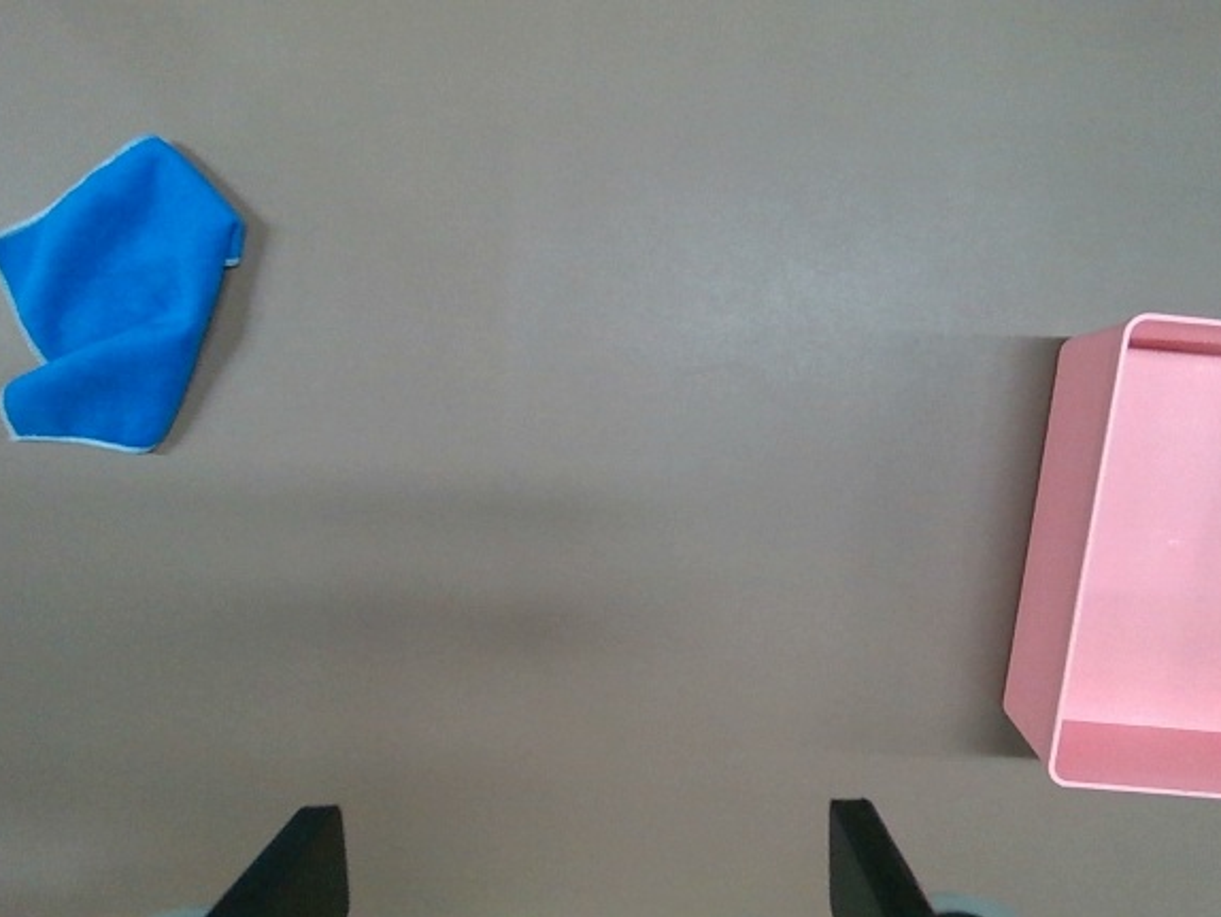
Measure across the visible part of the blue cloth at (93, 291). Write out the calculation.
Physical size ≈ 24.4 cm
Opposite edges: (34, 439), (155, 139)
Size in the image = sqrt((155 - 34)^2 + (439 - 139)^2) = 323 px
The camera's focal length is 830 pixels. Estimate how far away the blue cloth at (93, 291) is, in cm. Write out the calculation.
Distance from the camera = focal length * physical size / size in the image = 830 * 24.4 / 323 = 62.7 cm
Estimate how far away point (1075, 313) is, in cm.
61.3
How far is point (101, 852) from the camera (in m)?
0.699
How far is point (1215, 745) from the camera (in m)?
0.642
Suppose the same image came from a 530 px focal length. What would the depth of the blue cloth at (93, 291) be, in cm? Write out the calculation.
Distance from the camera = focal length * physical size / size in the image = 530 * 24.4 / 323 = 40.0 cm
